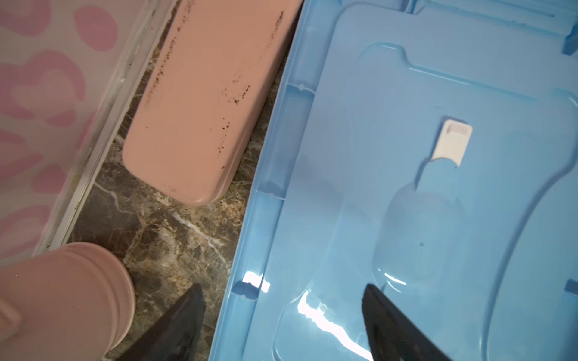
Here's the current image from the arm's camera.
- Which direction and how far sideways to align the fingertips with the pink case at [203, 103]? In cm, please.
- 4.7 cm to the left
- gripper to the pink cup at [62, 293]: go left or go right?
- left
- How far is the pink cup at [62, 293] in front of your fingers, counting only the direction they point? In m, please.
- about 0.024 m
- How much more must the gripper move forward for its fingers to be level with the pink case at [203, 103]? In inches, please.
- about 2.9 in
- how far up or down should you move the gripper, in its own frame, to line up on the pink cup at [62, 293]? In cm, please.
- 2.9 cm down
